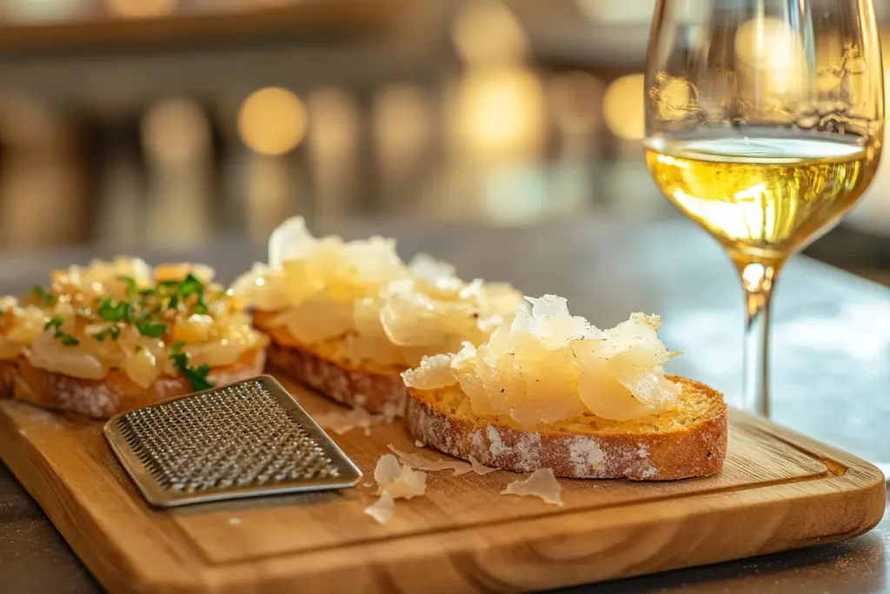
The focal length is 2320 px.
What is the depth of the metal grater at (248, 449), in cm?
68.7
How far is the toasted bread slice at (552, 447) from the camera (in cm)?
69.5
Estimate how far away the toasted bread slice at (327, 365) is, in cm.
78.4
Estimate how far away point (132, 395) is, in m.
0.76
